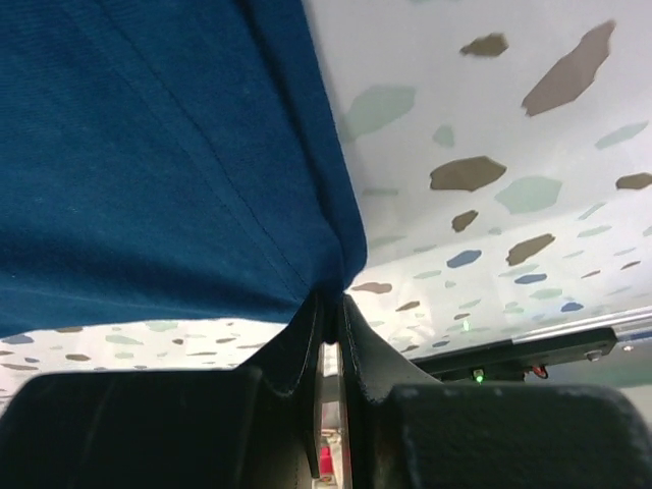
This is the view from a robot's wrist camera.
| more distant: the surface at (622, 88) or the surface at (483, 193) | The surface at (483, 193). |
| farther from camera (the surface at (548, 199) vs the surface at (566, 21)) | The surface at (548, 199). |
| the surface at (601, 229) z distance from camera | 15 cm. |
